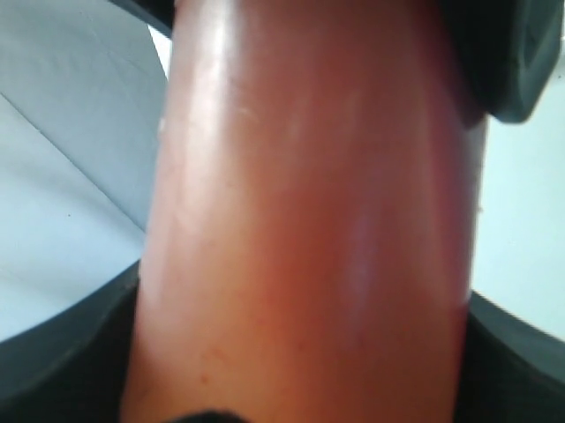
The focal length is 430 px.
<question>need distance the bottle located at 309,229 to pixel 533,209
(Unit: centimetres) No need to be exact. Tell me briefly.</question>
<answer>About 18 centimetres apart.</answer>
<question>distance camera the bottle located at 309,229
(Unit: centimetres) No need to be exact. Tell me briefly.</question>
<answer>It's about 7 centimetres away.</answer>
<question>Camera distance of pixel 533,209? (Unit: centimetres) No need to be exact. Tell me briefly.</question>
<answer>Looks like 21 centimetres.</answer>
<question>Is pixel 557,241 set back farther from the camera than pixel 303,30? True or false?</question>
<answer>True.</answer>
